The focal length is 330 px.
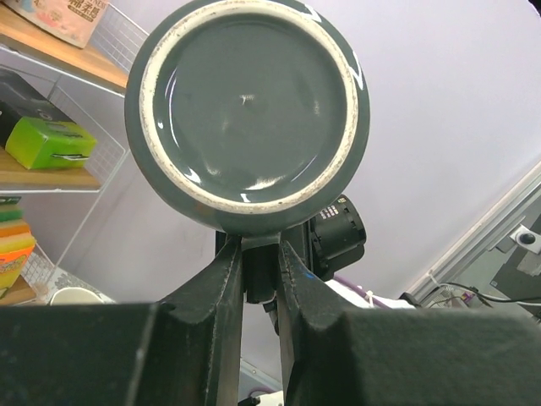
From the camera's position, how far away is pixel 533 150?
0.656m

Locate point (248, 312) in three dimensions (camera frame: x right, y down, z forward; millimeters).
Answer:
(-37, 253, 788)

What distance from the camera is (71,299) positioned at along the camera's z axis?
49.5 cm

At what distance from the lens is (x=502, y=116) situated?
634 mm

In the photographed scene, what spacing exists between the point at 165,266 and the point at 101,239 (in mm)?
144

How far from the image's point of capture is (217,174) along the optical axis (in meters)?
0.110

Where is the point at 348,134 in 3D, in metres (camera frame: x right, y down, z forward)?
(0.028, -0.024, 0.111)

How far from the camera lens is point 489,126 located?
639 millimetres

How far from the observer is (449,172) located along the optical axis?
0.667m

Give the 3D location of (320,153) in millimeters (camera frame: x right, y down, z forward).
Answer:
(19, -18, 112)

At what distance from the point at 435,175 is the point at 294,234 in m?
0.545

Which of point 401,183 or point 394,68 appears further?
point 401,183

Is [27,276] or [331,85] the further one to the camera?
[27,276]

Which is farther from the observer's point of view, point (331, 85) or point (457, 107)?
point (457, 107)

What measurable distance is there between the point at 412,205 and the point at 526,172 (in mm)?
236

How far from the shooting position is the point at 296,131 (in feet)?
0.367

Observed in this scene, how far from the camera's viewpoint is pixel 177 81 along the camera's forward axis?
0.108 metres

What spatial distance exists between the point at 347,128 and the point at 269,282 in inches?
2.58

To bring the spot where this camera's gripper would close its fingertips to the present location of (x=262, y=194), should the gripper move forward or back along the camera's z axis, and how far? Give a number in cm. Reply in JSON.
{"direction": "back", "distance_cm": 4.0}

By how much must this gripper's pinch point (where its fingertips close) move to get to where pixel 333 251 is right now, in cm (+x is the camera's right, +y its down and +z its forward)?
(6.9, 2.6, 17.5)

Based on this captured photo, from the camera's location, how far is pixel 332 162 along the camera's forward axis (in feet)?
0.362

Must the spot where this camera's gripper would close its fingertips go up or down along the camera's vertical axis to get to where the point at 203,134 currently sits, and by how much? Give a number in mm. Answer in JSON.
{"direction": "up", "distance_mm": 42}

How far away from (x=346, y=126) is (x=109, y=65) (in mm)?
480

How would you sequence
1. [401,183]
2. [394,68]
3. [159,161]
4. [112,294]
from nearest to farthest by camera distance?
[159,161] → [394,68] → [401,183] → [112,294]

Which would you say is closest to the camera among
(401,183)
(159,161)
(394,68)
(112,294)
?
(159,161)

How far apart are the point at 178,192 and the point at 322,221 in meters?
0.230

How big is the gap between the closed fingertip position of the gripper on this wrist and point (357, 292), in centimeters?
32.2
